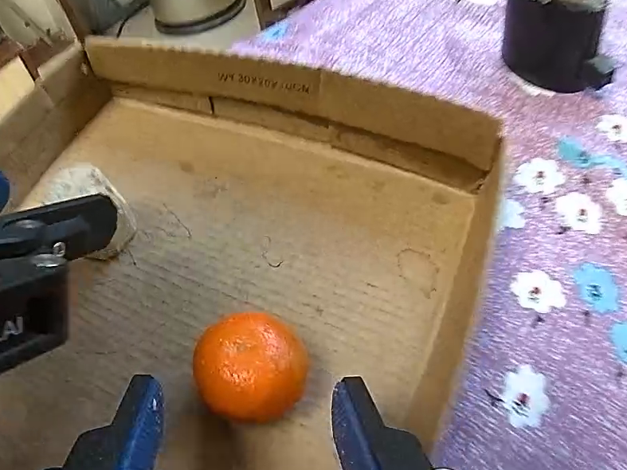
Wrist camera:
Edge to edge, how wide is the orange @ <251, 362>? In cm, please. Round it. 3 centimetres
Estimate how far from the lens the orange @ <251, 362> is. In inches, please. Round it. 5 inches
